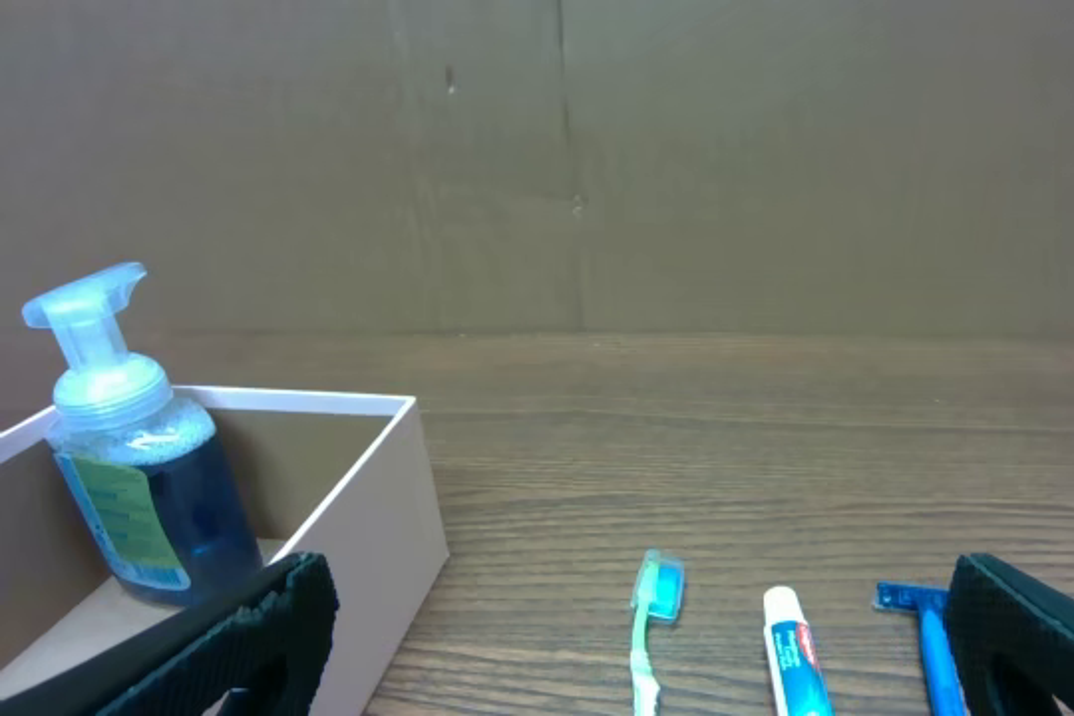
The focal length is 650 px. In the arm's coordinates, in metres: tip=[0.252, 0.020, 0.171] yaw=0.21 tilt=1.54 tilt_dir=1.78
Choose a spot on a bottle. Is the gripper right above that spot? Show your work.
Bottle: at (140, 454)
Spot straight below the gripper: below the image
Gap right in the image ~ -0.229 m
Gap up in the image ~ 0.174 m
Image right, in the arm's axes = (cos(yaw), sin(yaw)) = (cos(0.21), sin(0.21)) = (0.978, 0.208)
Image up, in the arm's axes = (-sin(yaw), cos(yaw)) = (-0.208, 0.978)
Move = gap right * image right + gap up * image up = -0.229 * (0.978, 0.208) + 0.174 * (-0.208, 0.978) = (-0.260, 0.123) m
New position = tip + move = (0.252, 0.020) + (-0.260, 0.123) = (-0.008, 0.143) m
Distance to move = sqrt((-0.260)**2 + 0.123**2) = 0.288 m
Lined up (within 0.02 m)? 0.288 >= 0.02, so no
